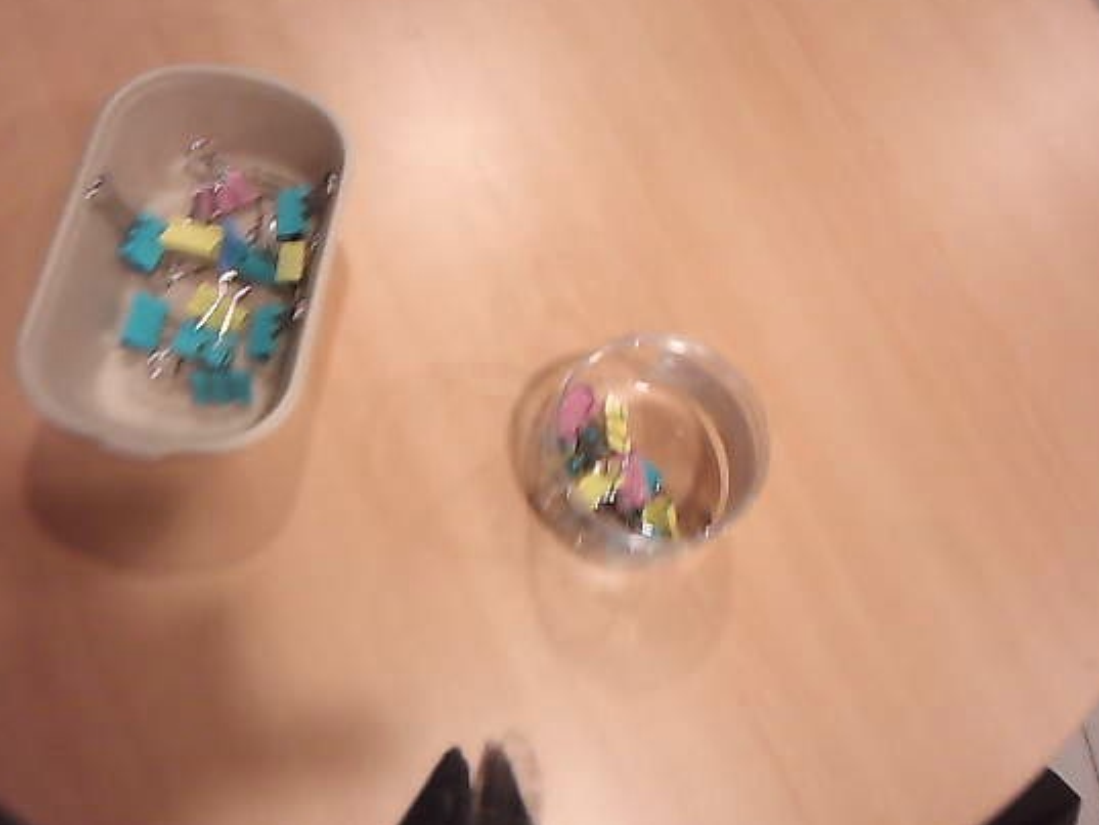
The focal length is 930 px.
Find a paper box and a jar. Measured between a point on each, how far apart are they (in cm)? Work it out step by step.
Paper box: pixel (58, 361), depth ≈ 40.1 cm
Jar: pixel (639, 447), depth ≈ 47.0 cm
Gap in the image plane ≈ 25.9 cm
Depth gap = 47.0 − 40.1 = 6.9 cm
Total distance = √(gap in the image plane² + depth gap²) = √(25.9² + 6.9²) = 26.8 cm
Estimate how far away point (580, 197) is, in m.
0.510
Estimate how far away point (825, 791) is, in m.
0.433
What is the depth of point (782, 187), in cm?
53.4
